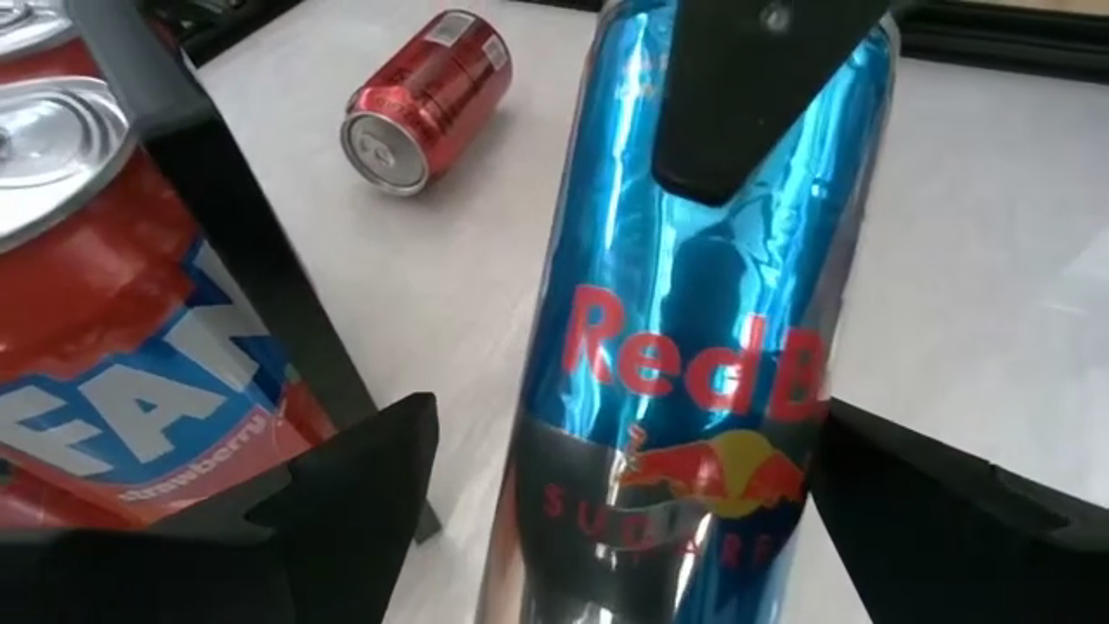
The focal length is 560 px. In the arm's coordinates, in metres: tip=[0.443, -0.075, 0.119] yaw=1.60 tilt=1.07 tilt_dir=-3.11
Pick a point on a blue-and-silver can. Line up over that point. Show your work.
Blue-and-silver can: pixel (671, 415)
Spot straight below the gripper: (611, 415)
Offset right in the image ≈ 0.006 m
Offset up in the image ≈ -0.016 m
Image right, in the arm's axes = (cos(yaw), sin(yaw)) = (cos(1.60), sin(1.60)) = (-0.029, 1.000)
Image up, in the arm's axes = (-sin(yaw), cos(yaw)) = (-1.000, -0.029)
Move = offset right × image right + offset up × image up = 0.006 × (-0.029, 1.000) + (-0.016) × (-1.000, -0.029) = (0.016, 0.006) m
New position = tip + move = (0.443, -0.075) + (0.016, 0.006) = (0.459, -0.069) m
Length of the move = √(0.016² + 0.006²) = 0.017 m
Lined up already (within 0.02 m)? 0.017 < 0.02, so yes
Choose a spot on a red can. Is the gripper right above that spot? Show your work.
Red can: pixel (421, 110)
Spot straight below the gripper: (611, 415)
Offset right in the image ≈ -0.086 m
Offset up in the image ≈ 0.231 m
Image right, in the arm's axes = (cos(yaw), sin(yaw)) = (cos(1.60), sin(1.60)) = (-0.029, 1.000)
Image up, in the arm's axes = (-sin(yaw), cos(yaw)) = (-1.000, -0.029)
Move = offset right × image right + offset up × image up = -0.086 × (-0.029, 1.000) + 0.231 × (-1.000, -0.029) = (-0.229, -0.093) m
New position = tip + move = (0.443, -0.075) + (-0.229, -0.093) = (0.214, -0.168) m
Length of the move = √((-0.229)² + (-0.093)²) = 0.247 m
Lined up (within 0.02 m)? 0.247 ≥ 0.02, so no
